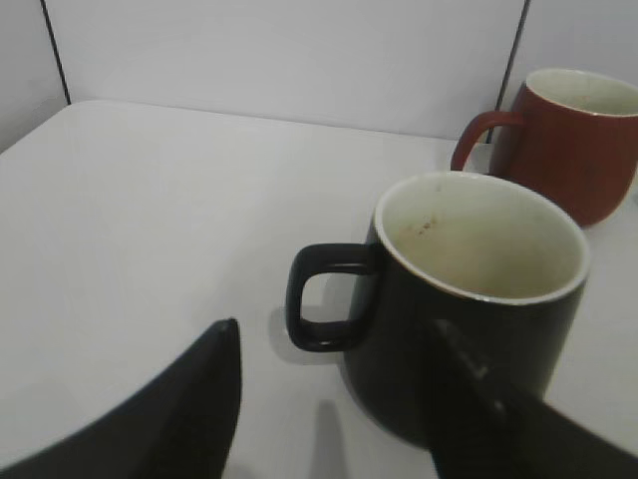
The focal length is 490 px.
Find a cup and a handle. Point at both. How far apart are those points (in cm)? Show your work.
Cup: pixel (469, 249), depth ≈ 23.8 cm
Handle: pixel (317, 258), depth ≈ 19.2 cm
Gap across the image ≈ 7.3 cm
Depth gap = 23.8 - 19.2 = 4.6 cm
Straight-line distance = √(gap across the image² + depth gap²) = √(7.3² + 4.6²) = 8.6 cm
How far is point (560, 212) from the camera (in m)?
0.197
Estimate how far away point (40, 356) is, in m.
0.229
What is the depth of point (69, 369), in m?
0.225
